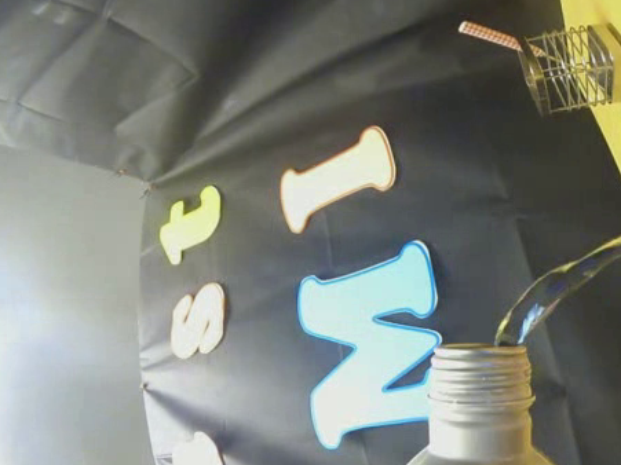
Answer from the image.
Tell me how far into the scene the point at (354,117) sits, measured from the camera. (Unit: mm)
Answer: 993 mm
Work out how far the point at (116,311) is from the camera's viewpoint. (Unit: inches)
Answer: 59 in
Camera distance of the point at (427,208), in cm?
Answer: 77 cm
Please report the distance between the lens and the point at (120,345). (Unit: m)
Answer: 1.45 m
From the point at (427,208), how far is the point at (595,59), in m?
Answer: 0.45 m
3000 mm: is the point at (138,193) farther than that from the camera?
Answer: nope
